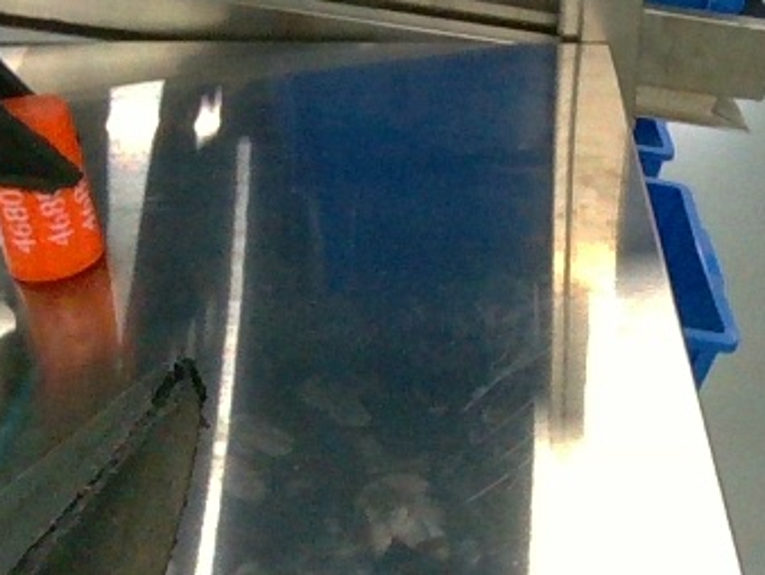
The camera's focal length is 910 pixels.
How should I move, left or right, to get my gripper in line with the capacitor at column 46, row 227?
Left.
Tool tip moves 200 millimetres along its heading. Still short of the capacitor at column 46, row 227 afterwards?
Yep.
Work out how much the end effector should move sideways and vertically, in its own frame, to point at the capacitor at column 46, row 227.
Left: 223 millimetres / down: 166 millimetres.
